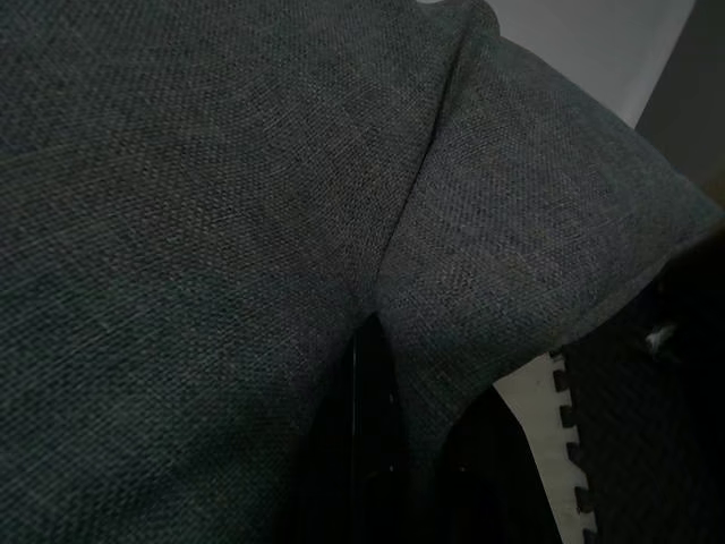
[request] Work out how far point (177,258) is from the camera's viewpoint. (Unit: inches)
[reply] Approx. 2.7in
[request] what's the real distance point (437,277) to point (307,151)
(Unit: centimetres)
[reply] Approx. 3.6cm
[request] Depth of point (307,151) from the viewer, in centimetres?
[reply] Approx. 9.0cm
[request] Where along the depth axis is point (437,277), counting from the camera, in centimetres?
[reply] Approx. 7.9cm
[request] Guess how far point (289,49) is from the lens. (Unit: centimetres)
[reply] Approx. 9.3cm
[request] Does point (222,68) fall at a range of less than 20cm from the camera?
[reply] Yes
